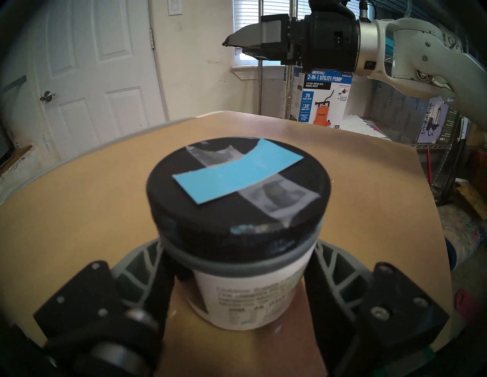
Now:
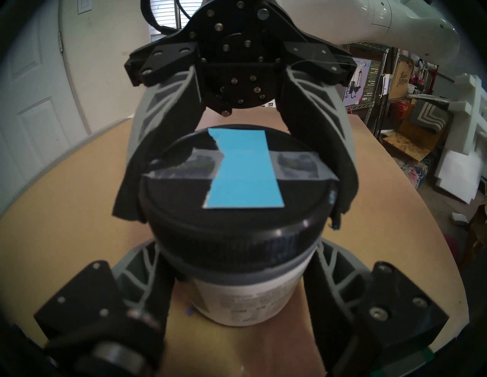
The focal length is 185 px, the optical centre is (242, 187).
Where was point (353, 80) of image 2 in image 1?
[431, 116]
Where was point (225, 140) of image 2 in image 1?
moved
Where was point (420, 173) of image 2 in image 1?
[482, 234]
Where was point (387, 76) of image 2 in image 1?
[466, 119]
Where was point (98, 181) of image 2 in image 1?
[149, 156]
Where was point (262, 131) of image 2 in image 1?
moved
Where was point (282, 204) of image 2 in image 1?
moved
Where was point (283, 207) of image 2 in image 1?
moved
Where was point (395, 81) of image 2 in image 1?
[474, 127]
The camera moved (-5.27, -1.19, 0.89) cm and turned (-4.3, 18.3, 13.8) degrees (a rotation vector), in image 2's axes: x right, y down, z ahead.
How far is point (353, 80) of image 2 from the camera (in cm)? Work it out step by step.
In image 1: (431, 116)
Lens distortion: too large to triangulate
Depth by eye ≈ 99.3 cm
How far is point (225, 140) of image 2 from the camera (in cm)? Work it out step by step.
In image 1: it moved, so can't triangulate
Depth by eye ≈ 8.3 cm
